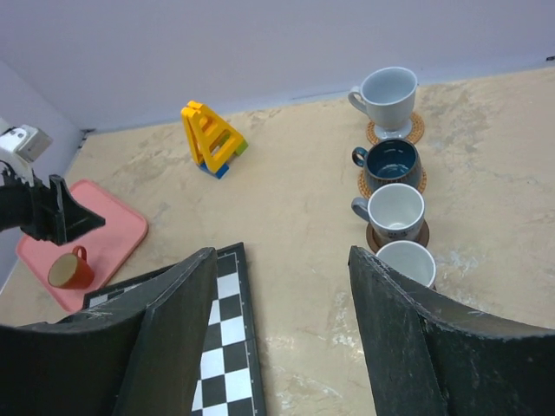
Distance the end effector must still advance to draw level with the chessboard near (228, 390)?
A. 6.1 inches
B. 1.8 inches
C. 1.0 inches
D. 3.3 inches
C
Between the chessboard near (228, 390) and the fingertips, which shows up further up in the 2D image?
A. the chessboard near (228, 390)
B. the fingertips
B
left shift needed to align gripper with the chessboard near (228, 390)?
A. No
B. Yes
B
